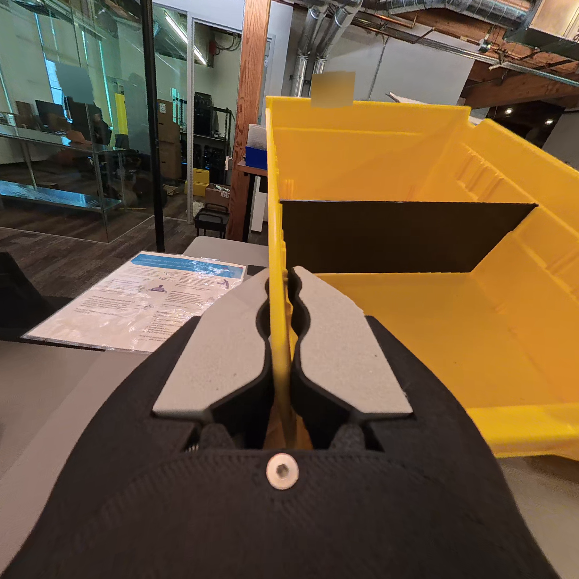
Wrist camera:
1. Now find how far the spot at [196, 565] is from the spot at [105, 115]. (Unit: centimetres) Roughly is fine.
Straight line: 549 centimetres.
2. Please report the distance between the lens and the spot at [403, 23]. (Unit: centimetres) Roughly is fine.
It's about 317 centimetres away.
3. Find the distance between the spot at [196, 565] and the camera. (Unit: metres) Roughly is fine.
About 0.04 metres.
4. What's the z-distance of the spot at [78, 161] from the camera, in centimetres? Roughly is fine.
407 centimetres.
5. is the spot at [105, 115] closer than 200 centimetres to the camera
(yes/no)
No.
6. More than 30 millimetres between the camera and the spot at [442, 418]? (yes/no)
Yes.
